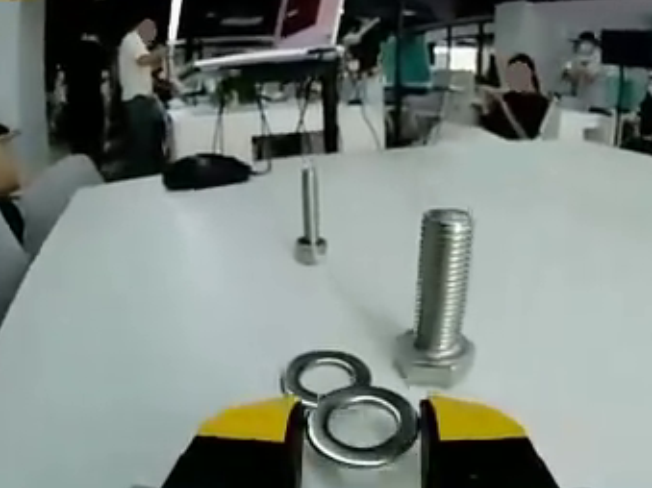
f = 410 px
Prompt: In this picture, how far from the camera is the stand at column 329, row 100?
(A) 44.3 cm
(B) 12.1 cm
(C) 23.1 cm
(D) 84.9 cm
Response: D

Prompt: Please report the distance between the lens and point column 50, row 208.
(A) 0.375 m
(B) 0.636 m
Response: B

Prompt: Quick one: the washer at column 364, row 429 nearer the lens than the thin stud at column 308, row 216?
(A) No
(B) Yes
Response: B

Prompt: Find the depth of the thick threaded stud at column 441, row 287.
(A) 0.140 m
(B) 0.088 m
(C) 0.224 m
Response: A

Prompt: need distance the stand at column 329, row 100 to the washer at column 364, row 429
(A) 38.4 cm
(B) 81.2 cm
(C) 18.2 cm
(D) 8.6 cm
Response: B

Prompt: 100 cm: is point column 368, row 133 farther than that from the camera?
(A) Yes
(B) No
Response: A

